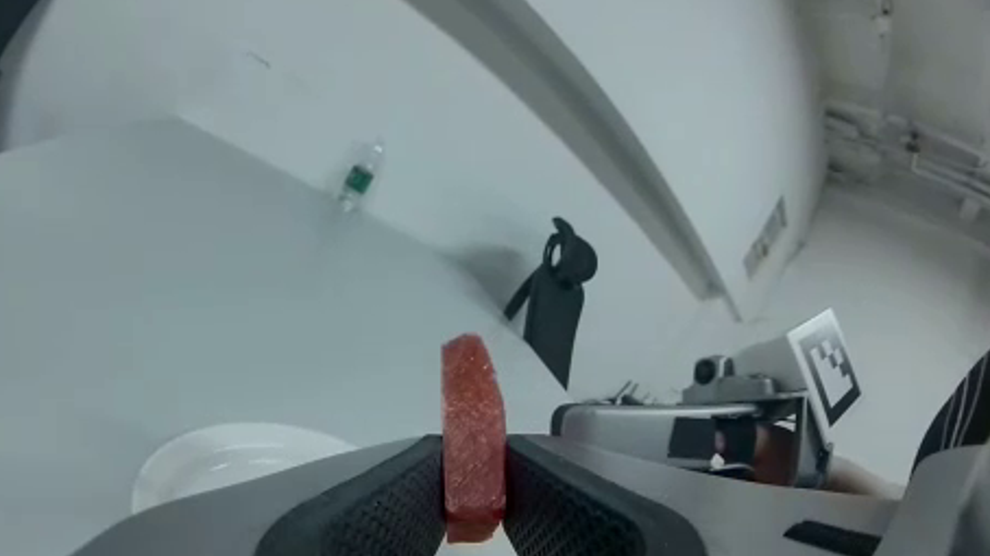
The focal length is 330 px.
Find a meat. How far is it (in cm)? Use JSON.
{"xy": [474, 417], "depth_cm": 10.2}
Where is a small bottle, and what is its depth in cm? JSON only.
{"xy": [363, 173], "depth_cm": 85.8}
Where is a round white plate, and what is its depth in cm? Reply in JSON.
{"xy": [223, 454], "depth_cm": 16.9}
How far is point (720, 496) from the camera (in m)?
0.056
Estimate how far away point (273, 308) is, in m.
0.343
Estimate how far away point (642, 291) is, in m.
1.700
